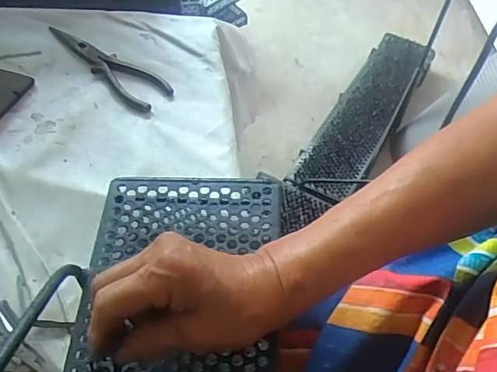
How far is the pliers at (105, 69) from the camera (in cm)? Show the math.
Opposite edges: (48, 29), (173, 90)
Real size parallel to the image plane ≈ 16.7 cm
Apparent size = √((173 - 48)² + (90 - 29)²) = 139 px
Focal length ≈ 510 px
Distance = focal length · real size / apparent size = 510 · 16.7 / 139 = 61.3 cm
